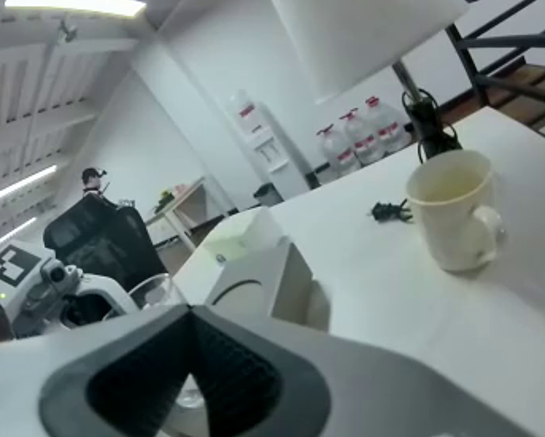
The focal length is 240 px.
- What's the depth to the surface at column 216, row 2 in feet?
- 6.1 feet.
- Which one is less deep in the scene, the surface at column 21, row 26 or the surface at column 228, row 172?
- The surface at column 21, row 26.
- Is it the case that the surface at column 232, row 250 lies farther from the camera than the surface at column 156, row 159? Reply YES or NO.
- NO.
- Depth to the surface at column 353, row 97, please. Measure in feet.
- 7.3 feet.
